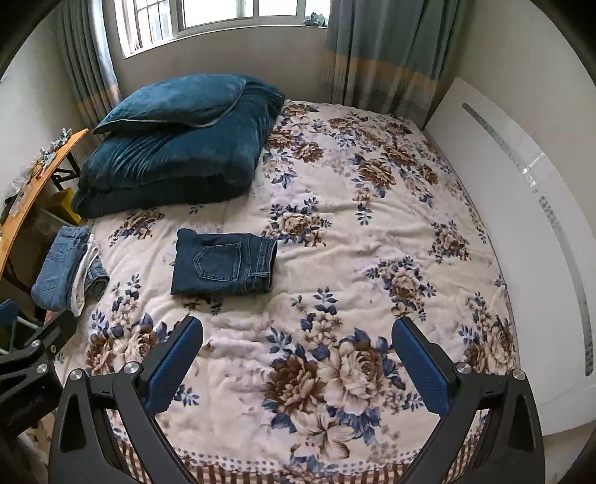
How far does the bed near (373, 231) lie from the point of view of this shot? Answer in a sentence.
I'd estimate 68.6 cm.
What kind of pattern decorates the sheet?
Large flowers with leaves
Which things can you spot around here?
I can see a bed, folded denim, teal bedding, curtains, a window, a wooden table and black gripper arms with blue pads.
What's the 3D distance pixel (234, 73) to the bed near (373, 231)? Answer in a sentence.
The distance is about 132.9 cm.
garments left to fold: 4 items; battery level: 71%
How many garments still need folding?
4 items
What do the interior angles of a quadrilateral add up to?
They add up to 360 degrees.
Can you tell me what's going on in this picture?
A robot's grippers reach out over a bed in a bedroom, where folded denim and a folded blanket have been laid.
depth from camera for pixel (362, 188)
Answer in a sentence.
It's roughly 77.7 cm from the lens.
